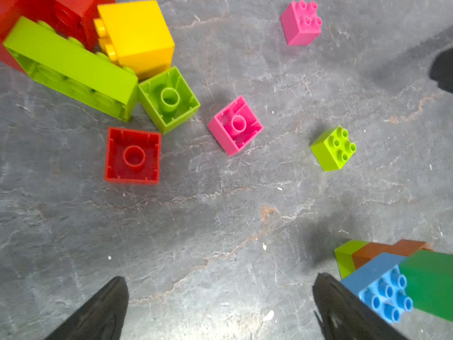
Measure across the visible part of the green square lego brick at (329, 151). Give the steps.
True span ~ 3.7 cm
Edges: (317, 159), (349, 140)
Apparent span = sqrt((349 - 317)**2 + (159 - 140)**2) = 37 px
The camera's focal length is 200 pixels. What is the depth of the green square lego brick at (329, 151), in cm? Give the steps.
Distance from the camera = focal length * true span / apparent span = 200 * 3.7 / 37 = 20.0 cm
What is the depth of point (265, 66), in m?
0.21
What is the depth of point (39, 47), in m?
0.11
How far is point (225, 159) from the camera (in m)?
0.18
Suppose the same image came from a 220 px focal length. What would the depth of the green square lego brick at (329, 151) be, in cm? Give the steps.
Distance from the camera = focal length * true span / apparent span = 220 * 3.7 / 37 = 22.0 cm
